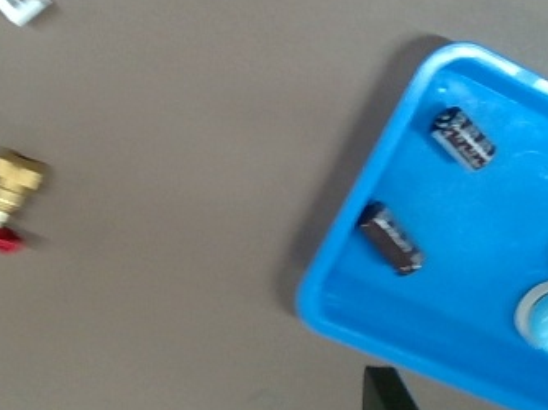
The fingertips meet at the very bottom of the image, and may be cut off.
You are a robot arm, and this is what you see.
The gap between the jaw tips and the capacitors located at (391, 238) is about 38.1 cm.
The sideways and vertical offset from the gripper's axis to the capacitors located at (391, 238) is 15.2 cm to the right and 3.2 cm down.
